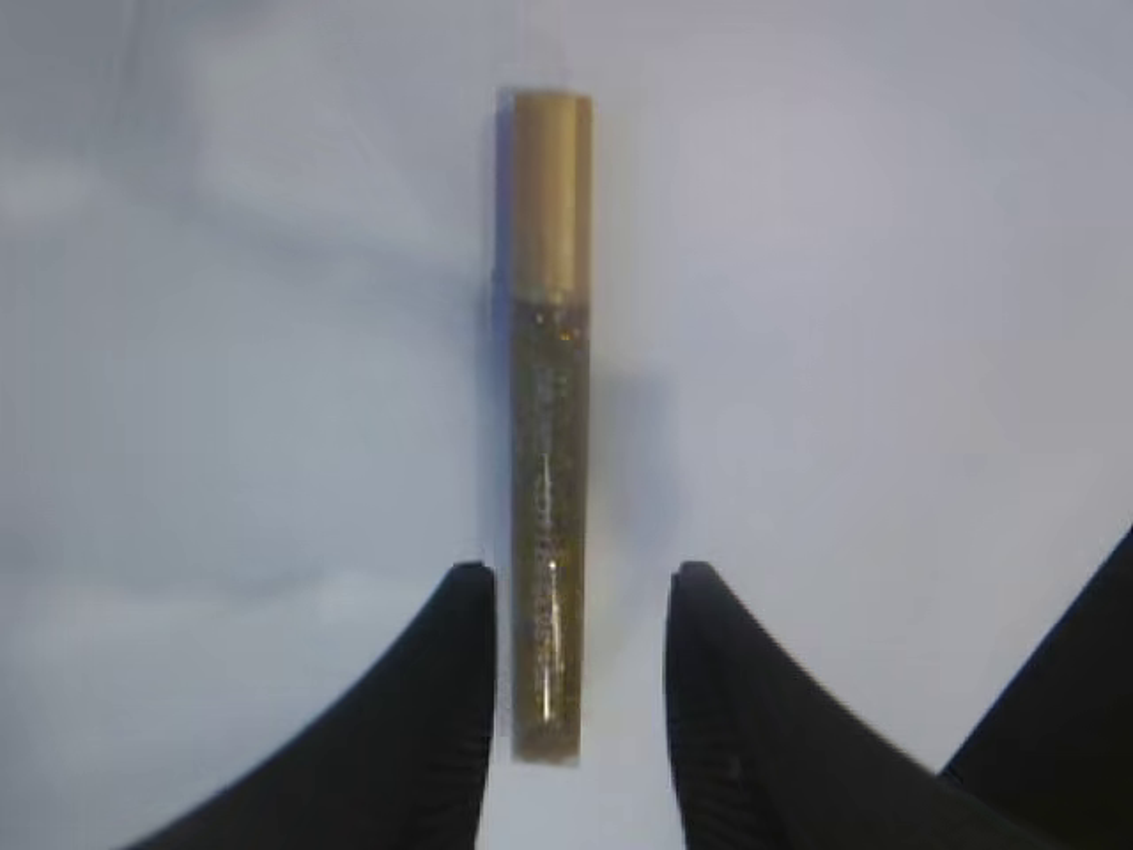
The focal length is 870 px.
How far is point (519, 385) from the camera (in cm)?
14.9
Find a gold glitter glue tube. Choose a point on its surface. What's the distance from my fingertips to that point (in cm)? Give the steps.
Where the fingertips would meet: at (583, 624), depth ≈ 12.0 cm
Gold glitter glue tube: at (549, 119), depth ≈ 13.4 cm
Forward = object depth - fingertip depth = 13.4 - 12.0 = 1.4 cm
Right of the fingertips ≈ -0.5 cm
Down from the fingertips ≈ -7.4 cm
Straight-line distance = √(forward² + right² + down²) = √(1.4² + (-0.5)² + (-7.4)²) = 7.5 cm
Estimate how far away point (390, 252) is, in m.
0.147
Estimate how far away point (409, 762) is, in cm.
7.3
